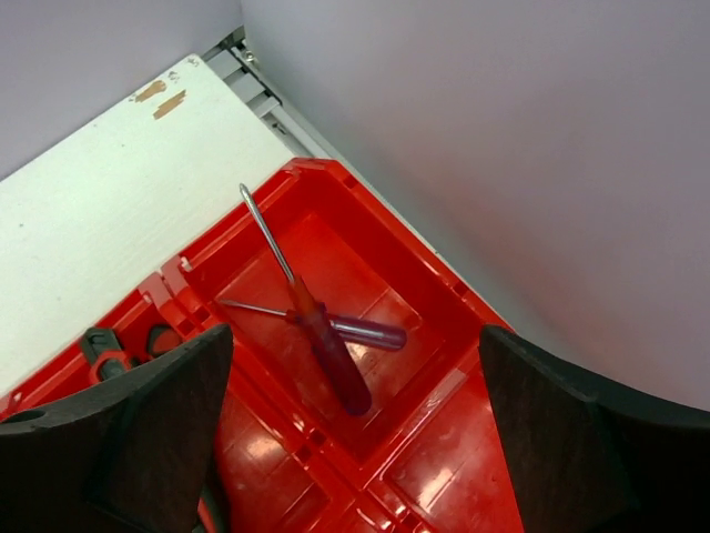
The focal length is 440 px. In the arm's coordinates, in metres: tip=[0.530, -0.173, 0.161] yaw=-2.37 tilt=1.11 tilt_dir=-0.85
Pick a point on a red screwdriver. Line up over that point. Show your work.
Red screwdriver: pixel (324, 344)
Spot straight below the gripper: (336, 363)
Error right in the image: about -0.008 m
Error up in the image: about 0.013 m
Image right, in the arm's axes = (cos(yaw), sin(yaw)) = (cos(-2.37), sin(-2.37)) = (-0.717, -0.697)
Image up, in the arm's axes = (-sin(yaw), cos(yaw)) = (0.697, -0.717)
Move = error right * image right + error up * image up = -0.008 * (-0.717, -0.697) + 0.013 * (0.697, -0.717) = (0.015, -0.004) m
New position = tip + move = (0.530, -0.173) + (0.015, -0.004) = (0.545, -0.177) m
Length of the move = sqrt(0.015^2 + (-0.004)^2) = 0.016 m
Lined up before the move (within 0.02 m)? 0.016 < 0.02, so yes
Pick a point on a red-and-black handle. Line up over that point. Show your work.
Red-and-black handle: pixel (105, 358)
Spot straight below the gripper: (336, 363)
Error right in the image: about -0.134 m
Error up in the image: about 0.002 m
Image right, in the arm's axes = (cos(yaw), sin(yaw)) = (cos(-2.37), sin(-2.37)) = (-0.717, -0.697)
Image up, in the arm's axes = (-sin(yaw), cos(yaw)) = (0.697, -0.717)
Move = error right * image right + error up * image up = -0.134 * (-0.717, -0.697) + 0.002 * (0.697, -0.717) = (0.097, 0.092) m
New position = tip + move = (0.530, -0.173) + (0.097, 0.092) = (0.627, -0.081) m
Length of the move = sqrt(0.097^2 + 0.092^2) = 0.134 m
Lined up before the move (within 0.02 m)? 0.134 >= 0.02, so no
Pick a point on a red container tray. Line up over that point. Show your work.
Red container tray: pixel (466, 444)
Spot straight below the gripper: (336, 363)
Error right in the image: about 0.091 m
Error up in the image: about -0.054 m
Image right, in the arm's axes = (cos(yaw), sin(yaw)) = (cos(-2.37), sin(-2.37)) = (-0.717, -0.697)
Image up, in the arm's axes = (-sin(yaw), cos(yaw)) = (0.697, -0.717)
Move = error right * image right + error up * image up = 0.091 * (-0.717, -0.697) + (-0.054) * (0.697, -0.717) = (-0.103, -0.025) m
New position = tip + move = (0.530, -0.173) + (-0.103, -0.025) = (0.427, -0.198) m
Length of the move = sqrt((-0.103)^2 + (-0.025)^2) = 0.106 m
Lined up before the move (within 0.02 m)? 0.106 >= 0.02, so no
